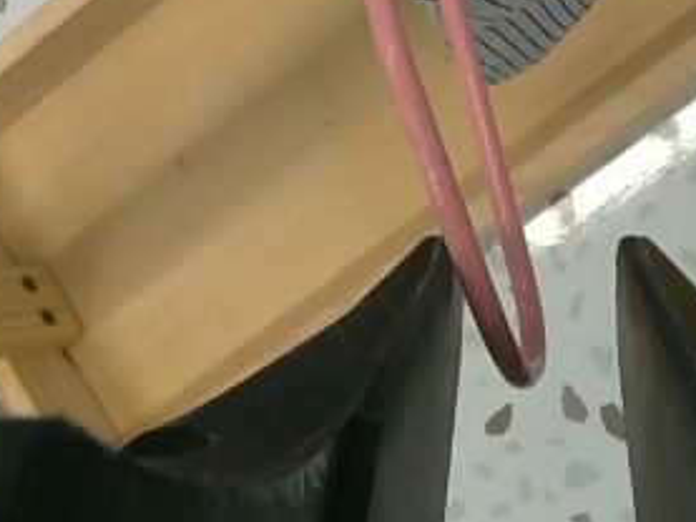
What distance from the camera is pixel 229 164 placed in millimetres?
569

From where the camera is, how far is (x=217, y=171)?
0.572m

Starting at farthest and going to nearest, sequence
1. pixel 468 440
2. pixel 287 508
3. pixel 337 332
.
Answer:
pixel 468 440
pixel 337 332
pixel 287 508

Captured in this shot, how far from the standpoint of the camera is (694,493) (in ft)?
0.247

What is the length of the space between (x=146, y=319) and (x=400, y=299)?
49.2cm

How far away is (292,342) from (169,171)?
121 mm

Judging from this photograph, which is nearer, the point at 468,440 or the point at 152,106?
the point at 468,440

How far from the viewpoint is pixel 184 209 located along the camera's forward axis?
22.86 inches

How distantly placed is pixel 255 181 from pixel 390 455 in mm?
483

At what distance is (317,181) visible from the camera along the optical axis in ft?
1.808

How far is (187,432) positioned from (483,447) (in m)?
0.465

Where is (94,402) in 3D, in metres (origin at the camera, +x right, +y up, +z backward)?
(-0.138, -0.077, -0.601)

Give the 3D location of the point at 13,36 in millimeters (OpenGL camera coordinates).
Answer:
(-176, 121, -558)

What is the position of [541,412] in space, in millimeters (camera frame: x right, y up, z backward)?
(101, -79, -519)

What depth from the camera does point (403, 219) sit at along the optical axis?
53.5cm

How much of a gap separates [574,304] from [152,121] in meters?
0.260

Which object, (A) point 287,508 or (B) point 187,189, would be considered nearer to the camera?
(A) point 287,508

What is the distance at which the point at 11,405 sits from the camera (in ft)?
1.867

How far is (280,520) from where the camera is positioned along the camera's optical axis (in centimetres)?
5.4

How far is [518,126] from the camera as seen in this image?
508 millimetres

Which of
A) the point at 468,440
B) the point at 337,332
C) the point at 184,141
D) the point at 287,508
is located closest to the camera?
the point at 287,508

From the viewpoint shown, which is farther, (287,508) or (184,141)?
(184,141)

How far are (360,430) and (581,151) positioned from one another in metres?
0.392
